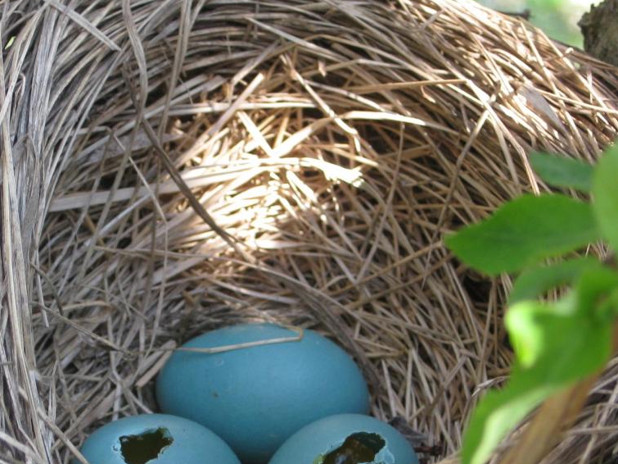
- How far does the intact blue egg at [259, 384] lie from the point of view of this shot? In cm, please.
= 19.3
